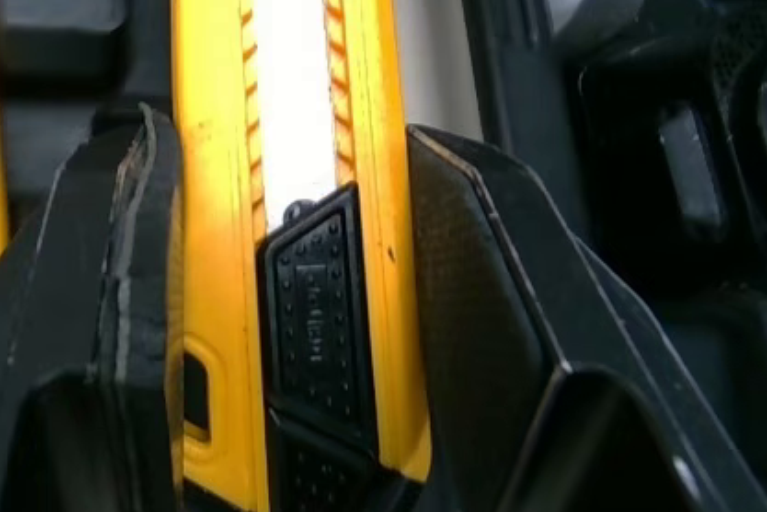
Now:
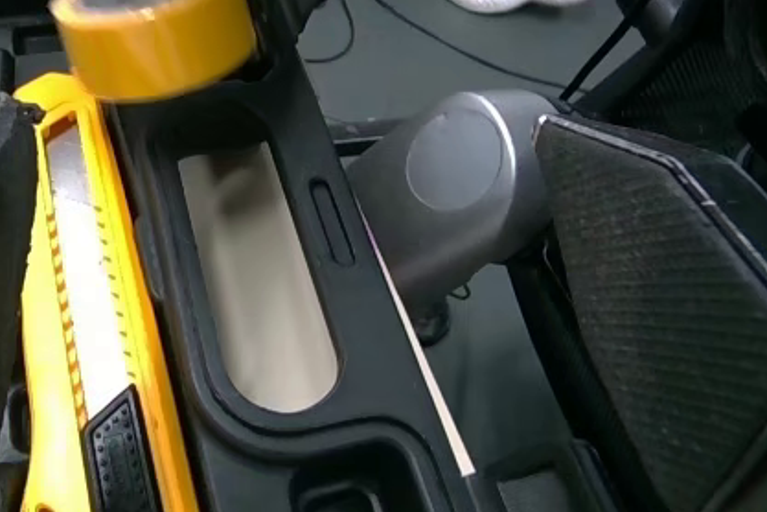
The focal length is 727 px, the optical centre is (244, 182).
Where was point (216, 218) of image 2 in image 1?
out of view
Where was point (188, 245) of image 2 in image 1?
out of view
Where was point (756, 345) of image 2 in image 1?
on the gripper
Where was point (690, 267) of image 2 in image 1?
on the gripper
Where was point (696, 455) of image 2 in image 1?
on the gripper
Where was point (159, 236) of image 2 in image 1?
out of view
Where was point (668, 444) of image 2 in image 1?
on the gripper
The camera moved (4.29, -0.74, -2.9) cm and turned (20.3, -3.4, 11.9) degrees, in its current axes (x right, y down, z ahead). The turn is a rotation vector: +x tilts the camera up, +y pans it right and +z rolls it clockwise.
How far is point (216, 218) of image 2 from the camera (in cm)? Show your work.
Match in image 1: out of view, so can't triangulate
Depth by eye ≈ 21.0 cm
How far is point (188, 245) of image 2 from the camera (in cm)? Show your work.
Match in image 1: out of view, so can't triangulate
Depth by eye ≈ 18.8 cm
